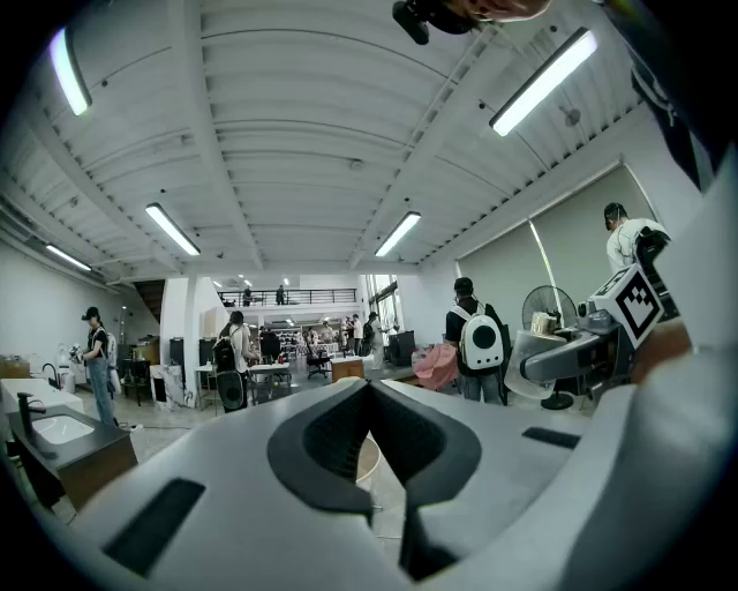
**Question:** Along the viewing direction, how far away is the spot at [407, 238]? [m]
**Answer:** 3.32m

**Question:** How far are the spot at [286, 178] and the spot at [407, 238] from each other? [m]
**Answer:** 2.41m

**Question:** Straight-line distance, the spot at [479, 234] to the spot at [504, 227]? [m]
**Answer:** 0.53m

**Question:** For this image, determine the depth of the spot at [412, 281]. [m]
**Answer:** 5.03m

**Question:** Estimate depth: the spot at [504, 227]. [m]
**Answer:** 2.44m

